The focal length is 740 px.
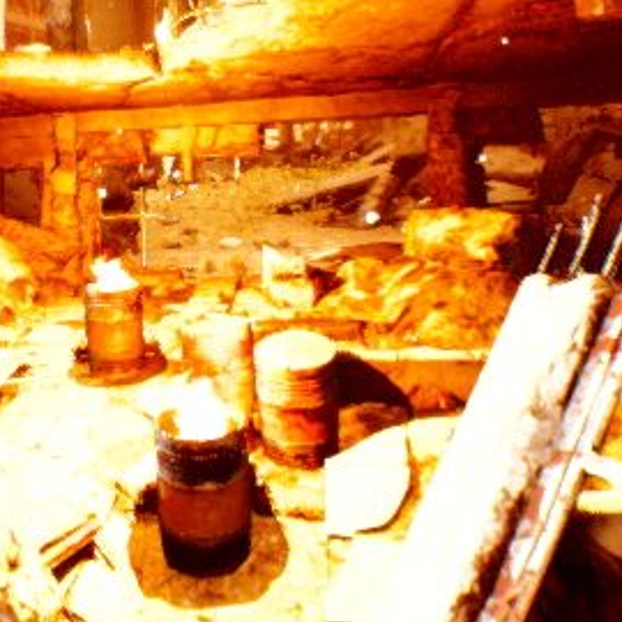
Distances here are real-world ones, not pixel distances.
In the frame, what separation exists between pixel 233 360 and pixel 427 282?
2.96 metres

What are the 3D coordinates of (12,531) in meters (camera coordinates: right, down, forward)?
(-1.47, 1.07, 3.58)

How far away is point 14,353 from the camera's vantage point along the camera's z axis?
6443 mm

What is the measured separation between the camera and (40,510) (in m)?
3.88

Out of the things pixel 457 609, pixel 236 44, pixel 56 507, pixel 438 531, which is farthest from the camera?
pixel 236 44

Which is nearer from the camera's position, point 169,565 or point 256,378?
point 169,565

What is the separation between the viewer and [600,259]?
8.65 metres

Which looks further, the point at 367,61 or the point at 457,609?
the point at 367,61

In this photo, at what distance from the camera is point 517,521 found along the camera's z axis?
2343 mm

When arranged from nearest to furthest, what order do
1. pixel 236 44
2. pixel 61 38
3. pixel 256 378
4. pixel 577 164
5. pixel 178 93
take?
1. pixel 256 378
2. pixel 236 44
3. pixel 178 93
4. pixel 61 38
5. pixel 577 164

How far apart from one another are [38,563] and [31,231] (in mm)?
6435

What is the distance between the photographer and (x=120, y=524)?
4723mm

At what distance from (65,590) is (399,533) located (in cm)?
195

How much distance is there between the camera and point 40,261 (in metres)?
9.35

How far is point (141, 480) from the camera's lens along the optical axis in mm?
5085

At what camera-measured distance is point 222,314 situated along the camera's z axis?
7.78 metres

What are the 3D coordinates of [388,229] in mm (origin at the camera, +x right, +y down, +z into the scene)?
(1290, -1581, 14111)

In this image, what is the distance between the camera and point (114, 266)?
415 inches

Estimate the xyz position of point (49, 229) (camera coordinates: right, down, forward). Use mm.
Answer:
(-3686, -1138, 9842)

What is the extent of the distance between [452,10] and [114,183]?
28.4 ft

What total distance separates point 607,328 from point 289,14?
4351mm

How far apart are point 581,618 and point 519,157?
571 inches

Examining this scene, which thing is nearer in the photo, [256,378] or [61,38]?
[256,378]
